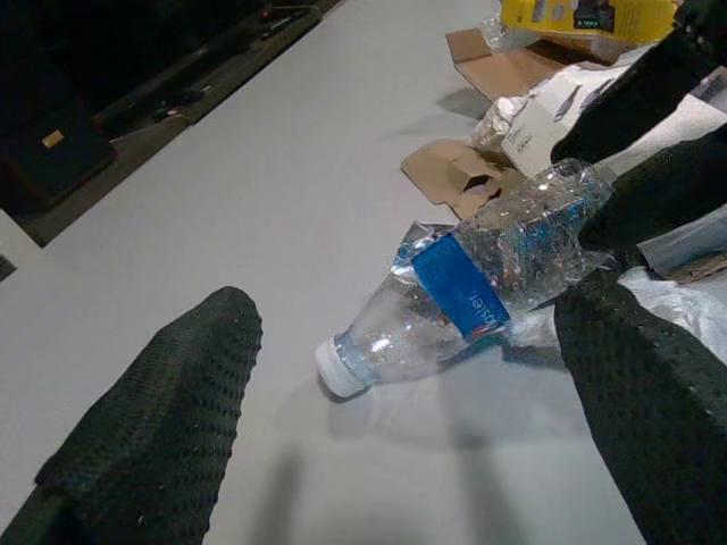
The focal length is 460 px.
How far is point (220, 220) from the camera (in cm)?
43.3
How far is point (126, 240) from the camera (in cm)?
47.3
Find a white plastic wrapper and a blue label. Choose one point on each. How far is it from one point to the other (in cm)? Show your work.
White plastic wrapper: pixel (491, 131), depth ≈ 34.0 cm
Blue label: pixel (462, 292), depth ≈ 19.4 cm
Gap in the image plane ≈ 12.4 cm
Depth gap = 34.0 - 19.4 = 14.6 cm
Straight-line distance = √(gap in the image plane² + depth gap²) = √(12.4² + 14.6²) = 19.2 cm
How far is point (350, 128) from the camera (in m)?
0.499
